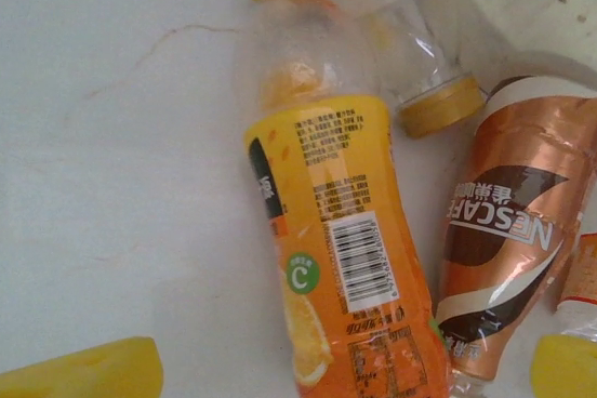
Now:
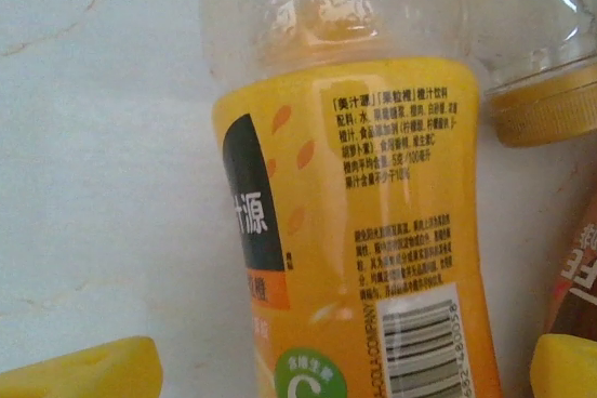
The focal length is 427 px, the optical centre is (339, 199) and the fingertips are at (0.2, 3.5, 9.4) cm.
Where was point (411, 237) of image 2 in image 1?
[343, 187]
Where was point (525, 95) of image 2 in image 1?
[416, 107]
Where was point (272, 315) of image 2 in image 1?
[281, 240]
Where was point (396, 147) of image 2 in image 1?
[329, 142]
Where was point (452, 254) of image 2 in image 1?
[370, 196]
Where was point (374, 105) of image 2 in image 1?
[314, 123]
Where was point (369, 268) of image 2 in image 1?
[323, 205]
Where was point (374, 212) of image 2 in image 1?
[322, 176]
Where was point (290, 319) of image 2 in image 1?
[289, 239]
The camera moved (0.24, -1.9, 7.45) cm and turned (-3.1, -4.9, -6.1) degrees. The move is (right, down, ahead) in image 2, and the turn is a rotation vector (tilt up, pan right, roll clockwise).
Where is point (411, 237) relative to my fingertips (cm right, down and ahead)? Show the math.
Match in image 1: (343, 187)
Lens distortion: small
With the camera's turn undone = (343, 187) rotated by (3.1, 4.9, 6.1) degrees = (382, 166)
Parallax in y = 166 - 237 = -71 px
Pixels from centre = 166 - 199 = -33 px
Depth = (focal length * move down - pixels from centre * move ahead) / parallax = (427 * (-1.9) - (-33) * 7.45) / (-71) = (-811.3 - (-245.85)) / (-71) = -565.45 / (-71) = 8.0 cm
Right of the camera = (x - centre x) * depth / focal length = (411 - 339) * 8.0 / 427 = 1.3 cm
Down from the camera = (y - centre y) * depth / focal length = (237 - 199) * 8.0 / 427 = 0.7 cm
Offset = (right, down, depth) - fingertips = (1.3, 0.7, 8.0) - (0.2, 3.5, 9.4) = (1.1, -2.8, -1.4) cm
Between the fingers? no
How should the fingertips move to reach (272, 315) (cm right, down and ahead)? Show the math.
Match in image 1: (281, 240)
Lens distortion: small
With the camera's turn undone = (281, 240) rotated by (3.1, 4.9, 6.1) degrees = (315, 212)
Parallax in y = 212 - 315 = -103 px
Pixels from centre = 212 - 199 = 13 px
Depth = (focal length * move down - pixels from centre * move ahead) / parallax = (427 * (-1.9) - 13 * 7.45) / (-103) = (-811.3 - 96.85) / (-103) = -908.15 / (-103) = 8.8 cm
Right of the camera = (x - centre x) * depth / focal length = (272 - 339) * 8.8 / 427 = -1.4 cm
Down from the camera = (y - centre y) * depth / focal length = (315 - 199) * 8.8 / 427 = 2.4 cm
Offset = (right, down, depth) - fingertips = (-1.4, 2.4, 8.8) - (0.2, 3.5, 9.4) = (-1.6, -1.1, -0.6) cm
Between the fingers? maybe
